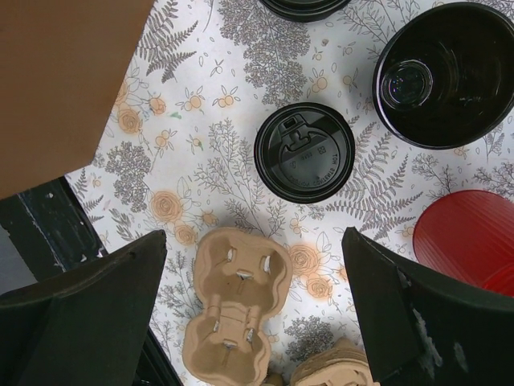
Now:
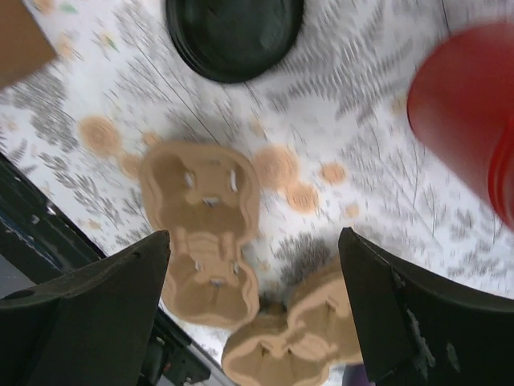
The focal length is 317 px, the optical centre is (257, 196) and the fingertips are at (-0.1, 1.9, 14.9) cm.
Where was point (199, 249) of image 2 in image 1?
[229, 316]
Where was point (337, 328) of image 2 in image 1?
out of view
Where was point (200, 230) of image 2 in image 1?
[233, 300]
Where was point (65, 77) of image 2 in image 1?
[154, 158]
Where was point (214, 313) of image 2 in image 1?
[224, 374]
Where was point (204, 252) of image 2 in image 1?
[232, 319]
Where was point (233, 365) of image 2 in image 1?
out of view
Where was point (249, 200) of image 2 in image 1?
[281, 283]
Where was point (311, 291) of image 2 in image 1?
[317, 371]
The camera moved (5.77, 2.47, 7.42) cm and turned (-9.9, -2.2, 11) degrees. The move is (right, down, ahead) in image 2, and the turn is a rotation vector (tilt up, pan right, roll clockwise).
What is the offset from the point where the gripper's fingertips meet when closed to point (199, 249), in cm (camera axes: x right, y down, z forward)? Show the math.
In image 1: (229, 316)
Lens distortion: small
Without the rotation = (229, 316) rotated by (9.9, 2.2, -11) degrees = (259, 259)
Shift in x = 259 − 199 = 60 px
Pixels from centre = 259 − 257 = 2 px
Depth = (focal length × move right − pixels from centre × move ahead) / shift = (317 × 5.77 − 2 × 7.42) / 60 = (1829.09 − 14.84) / 60 = 1814.25 / 60 = 30.2 cm
Right of the camera = (x − centre x) × depth / focal length = (199 − 257) × 30.2 / 317 = -5.5 cm
Down from the camera = (y − centre y) × depth / focal length = (249 − 196) × 30.2 / 317 = 5.0 cm
From the fingertips = (right, down, depth) − fingertips = (-5.5, 5.0, 30.2) − (-0.1, 1.9, 14.9) = (-5.4, 3.1, 15.3) cm
Would the fingertips close on that exact spot? no
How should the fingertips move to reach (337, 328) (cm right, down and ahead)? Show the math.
In image 1: out of view, so can't triangulate
Depth by eye ≈ 33.6 cm
Right of the camera ≈ 8.6 cm
Down from the camera ≈ 14.1 cm
From the fingertips = (right, down, depth) − fingertips = (8.6, 14.1, 33.6) − (-0.1, 1.9, 14.9) = (8.7, 12.2, 18.7) cm
Would the fingertips close on that exact spot? no
